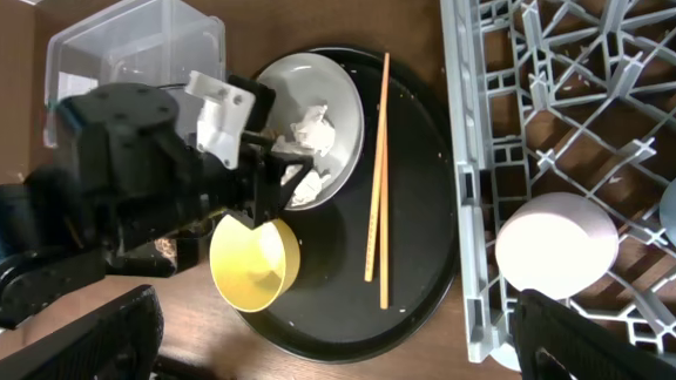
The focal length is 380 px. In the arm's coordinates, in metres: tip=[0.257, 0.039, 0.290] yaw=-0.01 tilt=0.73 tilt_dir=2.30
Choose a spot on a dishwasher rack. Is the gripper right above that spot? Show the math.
Dishwasher rack: pixel (569, 99)
Going straight down, the gripper lands at: (480, 239)
Offset right in the picture ≈ 0.061 m
Offset up in the picture ≈ 0.112 m
Picture right, in the arm's axes = (cos(yaw), sin(yaw)) = (cos(-0.01), sin(-0.01)) = (1.000, -0.010)
Picture up, in the arm's axes = (-sin(yaw), cos(yaw)) = (0.010, 1.000)
Move = offset right × picture right + offset up × picture up = 0.061 × (1.000, -0.010) + 0.112 × (0.010, 1.000) = (0.062, 0.111) m
New position = tip + move = (0.257, 0.039) + (0.062, 0.111) = (0.319, 0.150) m
Distance to move = √(0.062² + 0.111²) = 0.127 m
Lined up (within 0.02 m)? 0.127 ≥ 0.02, so no
